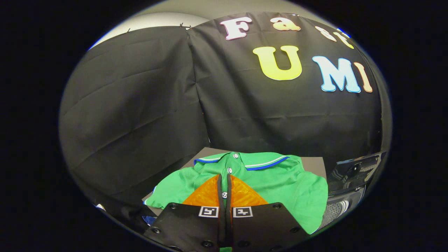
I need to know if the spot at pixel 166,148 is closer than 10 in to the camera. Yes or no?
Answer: no
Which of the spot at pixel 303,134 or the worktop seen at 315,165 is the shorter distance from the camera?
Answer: The worktop seen at 315,165 is closer.
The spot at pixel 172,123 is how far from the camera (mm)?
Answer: Looks like 701 mm.
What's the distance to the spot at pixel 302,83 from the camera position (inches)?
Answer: I'd say 23.0 in.
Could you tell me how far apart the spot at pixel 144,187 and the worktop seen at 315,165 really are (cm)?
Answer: Close to 94.2 cm.
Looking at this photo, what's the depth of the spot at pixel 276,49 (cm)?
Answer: Looks like 55.3 cm.
